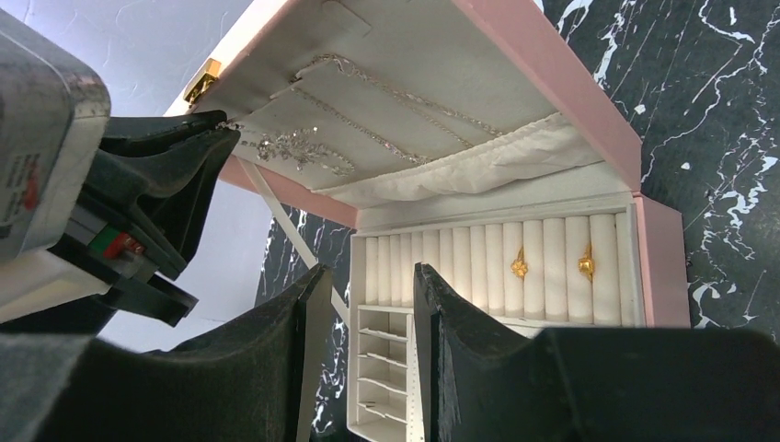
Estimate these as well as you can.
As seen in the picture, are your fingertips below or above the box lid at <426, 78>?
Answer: below
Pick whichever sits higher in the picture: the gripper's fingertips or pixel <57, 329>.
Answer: the gripper's fingertips
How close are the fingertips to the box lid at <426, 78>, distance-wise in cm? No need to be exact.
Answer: ~8 cm
